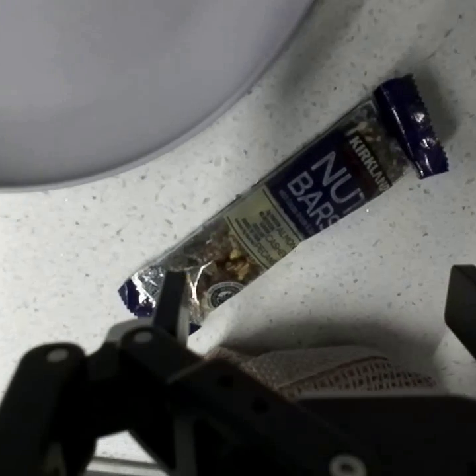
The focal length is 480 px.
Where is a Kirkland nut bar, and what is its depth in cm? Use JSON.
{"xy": [379, 143], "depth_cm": 20.4}
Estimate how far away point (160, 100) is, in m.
0.20
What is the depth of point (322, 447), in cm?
7.2
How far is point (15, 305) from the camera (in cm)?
23.8
